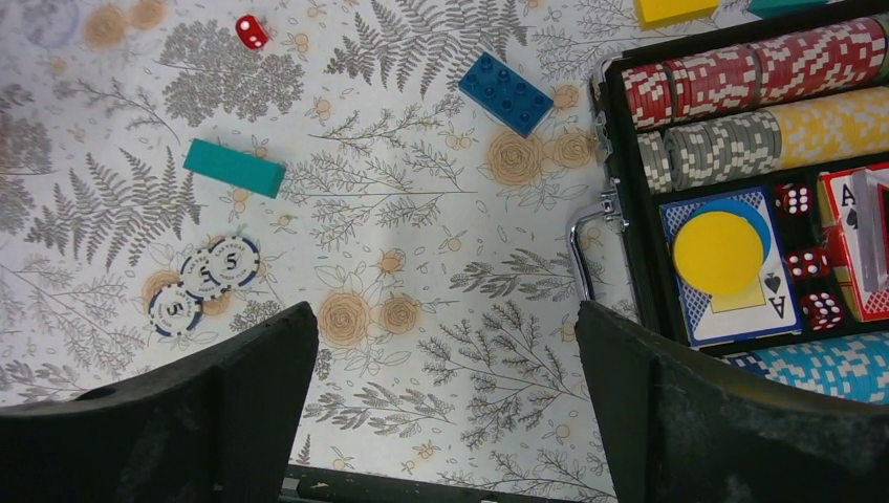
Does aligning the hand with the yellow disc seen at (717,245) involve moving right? Yes
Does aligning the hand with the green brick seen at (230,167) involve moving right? No
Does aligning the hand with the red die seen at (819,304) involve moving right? Yes
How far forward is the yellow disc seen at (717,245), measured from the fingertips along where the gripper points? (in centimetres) Around 9.6 centimetres
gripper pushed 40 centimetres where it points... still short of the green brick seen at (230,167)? No
